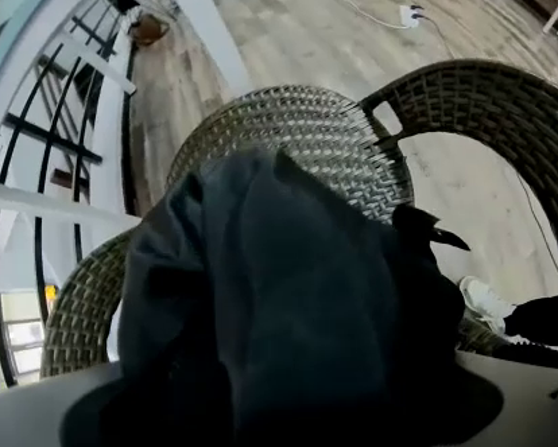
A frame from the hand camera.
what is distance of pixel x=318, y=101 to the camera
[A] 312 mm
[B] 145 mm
A
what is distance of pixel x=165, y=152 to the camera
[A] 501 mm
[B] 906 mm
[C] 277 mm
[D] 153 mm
B
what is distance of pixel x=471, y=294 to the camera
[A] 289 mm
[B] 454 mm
B
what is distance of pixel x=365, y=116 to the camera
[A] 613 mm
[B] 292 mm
B
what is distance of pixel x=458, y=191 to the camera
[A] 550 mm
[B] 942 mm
A
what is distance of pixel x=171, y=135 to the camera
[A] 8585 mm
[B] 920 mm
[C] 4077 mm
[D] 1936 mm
B
